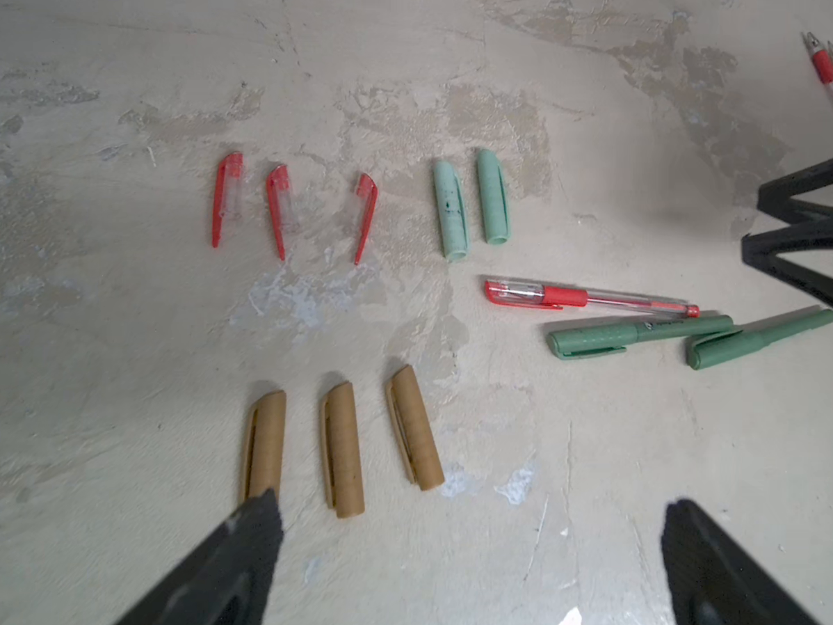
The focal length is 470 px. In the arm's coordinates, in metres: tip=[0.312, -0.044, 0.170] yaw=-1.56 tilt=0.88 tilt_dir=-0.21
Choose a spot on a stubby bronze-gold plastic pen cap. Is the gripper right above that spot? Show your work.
Stubby bronze-gold plastic pen cap: pixel (402, 390)
Where the gripper would land: (385, 491)
Error right in the image ≈ 0.004 m
Error up in the image ≈ 0.045 m
Image right, in the arm's axes = (cos(yaw), sin(yaw)) = (cos(-1.56), sin(-1.56)) = (0.011, -1.000)
Image up, in the arm's axes = (-sin(yaw), cos(yaw)) = (1.000, 0.011)
Move = error right * image right + error up * image up = 0.004 * (0.011, -1.000) + 0.045 * (1.000, 0.011) = (0.045, -0.004) m
Target = tip + move = (0.312, -0.044) + (0.045, -0.004) = (0.357, -0.048) m
Distance to move = sqrt(0.045^2 + (-0.004)^2) = 0.045 m
Lined up (within 0.02 m)? 0.045 >= 0.02, so no
